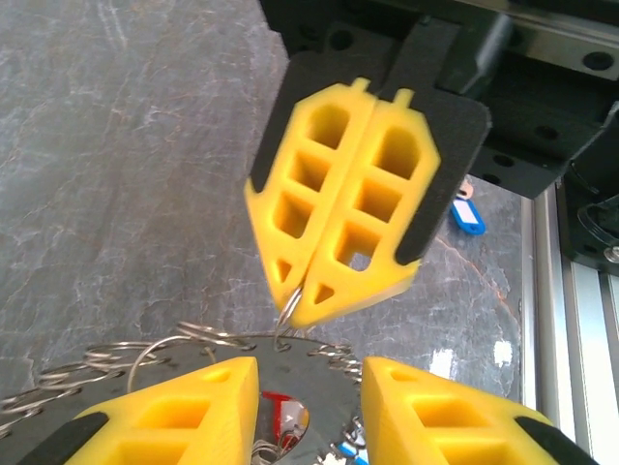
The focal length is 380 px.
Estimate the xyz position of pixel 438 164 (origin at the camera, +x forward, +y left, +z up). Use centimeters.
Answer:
(8.6, -3.0, 1.6)

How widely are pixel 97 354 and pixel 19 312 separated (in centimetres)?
5.9

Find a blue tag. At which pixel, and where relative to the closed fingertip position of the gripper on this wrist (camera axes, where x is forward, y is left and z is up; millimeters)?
[466,215], offset (211, -129, 49)

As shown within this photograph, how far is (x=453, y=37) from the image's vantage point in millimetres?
84

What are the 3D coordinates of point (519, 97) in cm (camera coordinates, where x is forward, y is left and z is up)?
(10.3, -5.9, 3.7)

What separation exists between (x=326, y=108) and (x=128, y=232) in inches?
8.46

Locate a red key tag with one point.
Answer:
[279,413]

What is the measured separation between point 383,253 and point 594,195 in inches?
13.10

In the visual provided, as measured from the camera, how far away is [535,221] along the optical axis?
320mm

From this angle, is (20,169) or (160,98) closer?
(20,169)

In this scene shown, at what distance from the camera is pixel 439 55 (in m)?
0.085

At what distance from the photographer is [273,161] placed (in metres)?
0.100

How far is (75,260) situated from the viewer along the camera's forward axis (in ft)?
0.814

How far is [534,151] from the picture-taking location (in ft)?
0.382

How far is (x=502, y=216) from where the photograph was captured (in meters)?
0.320

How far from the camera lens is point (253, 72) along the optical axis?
385 millimetres

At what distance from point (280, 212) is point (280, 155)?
0.015 metres

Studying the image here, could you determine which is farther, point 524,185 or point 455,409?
point 524,185

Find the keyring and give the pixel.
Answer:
(289,307)

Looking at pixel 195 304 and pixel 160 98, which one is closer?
pixel 195 304
